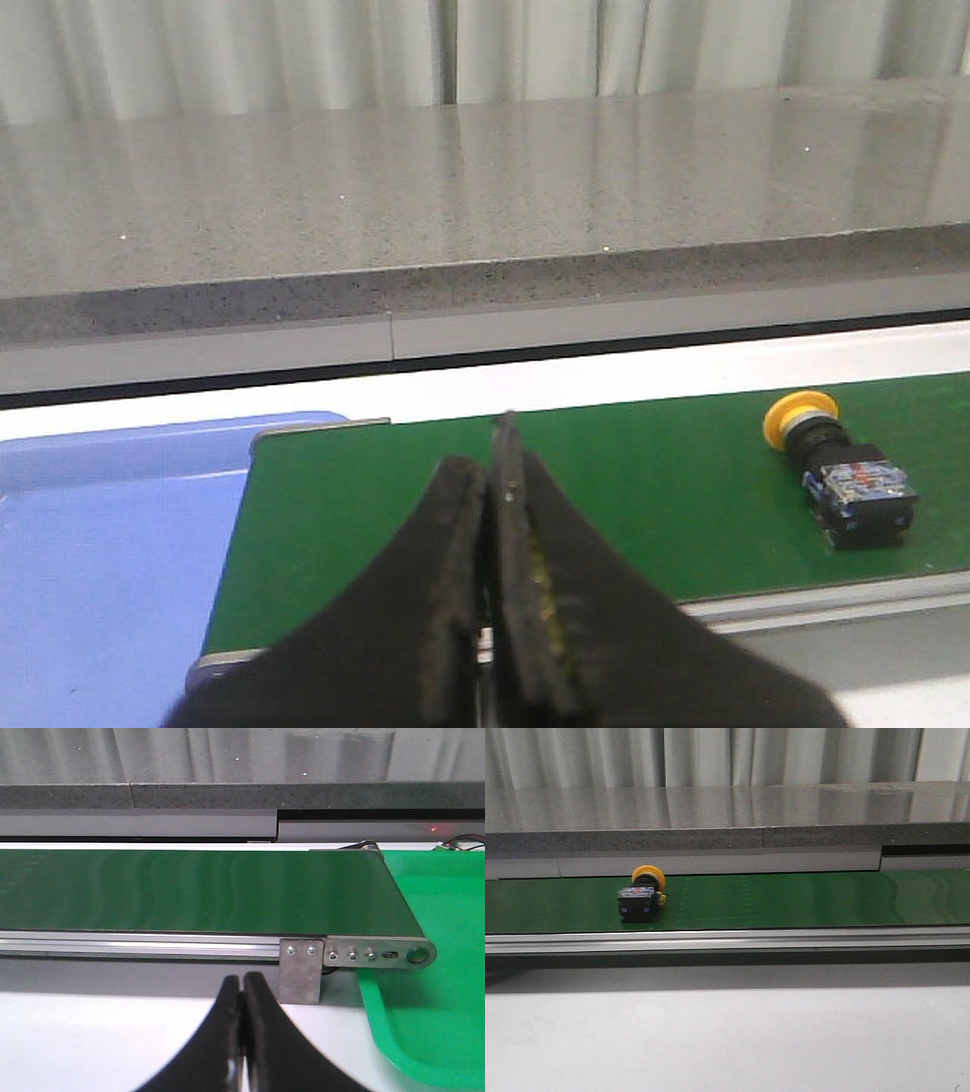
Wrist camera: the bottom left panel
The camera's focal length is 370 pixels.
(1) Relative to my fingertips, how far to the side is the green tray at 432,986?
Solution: 16.1 centimetres right
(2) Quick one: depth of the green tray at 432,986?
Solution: 32.4 centimetres
